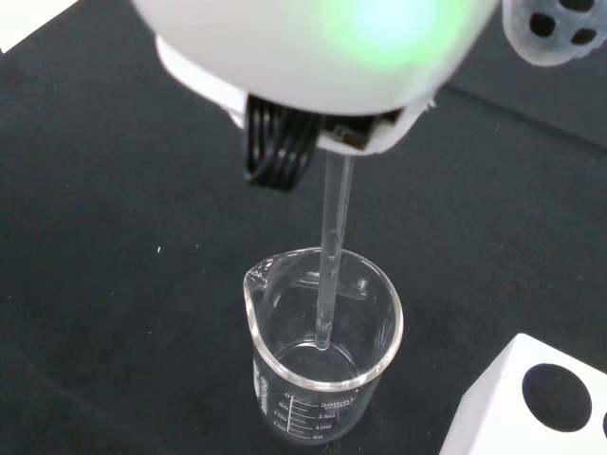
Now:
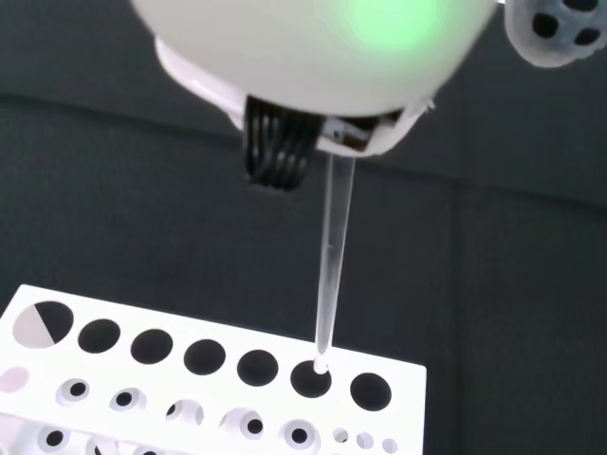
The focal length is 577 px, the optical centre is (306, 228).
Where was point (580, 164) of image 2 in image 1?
out of view
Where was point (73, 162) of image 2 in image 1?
[459, 154]
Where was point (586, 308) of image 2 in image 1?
out of view
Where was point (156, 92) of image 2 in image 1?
[545, 84]
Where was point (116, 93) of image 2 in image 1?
[500, 78]
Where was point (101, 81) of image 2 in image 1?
[483, 61]
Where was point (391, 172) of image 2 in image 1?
out of view
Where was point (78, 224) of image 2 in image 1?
[471, 232]
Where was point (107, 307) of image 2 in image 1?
out of view
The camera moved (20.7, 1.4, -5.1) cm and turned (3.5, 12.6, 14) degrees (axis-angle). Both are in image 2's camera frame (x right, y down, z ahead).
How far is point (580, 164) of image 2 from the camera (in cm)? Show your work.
Match in image 1: out of view, so can't triangulate
Depth by eye ≈ 56.1 cm
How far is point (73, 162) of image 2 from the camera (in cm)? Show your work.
Match in image 1: (459, 154)
Lens distortion: small
Corrected for the turn = (459, 154) rotated by (-3.5, -12.6, -14) degrees = (312, 173)
Shift in x = 312 − 73 = 239 px
Pixels from centre = 312 − 306 = 6 px
Depth = (focal length × move right − pixels from centre × move ahead) ÷ shift = (577 × 20.7 − 6 × (-5.1)) ÷ 239 = (11943.9 − (-30.6)) ÷ 239 = 11974.5 ÷ 239 = 50.1 cm
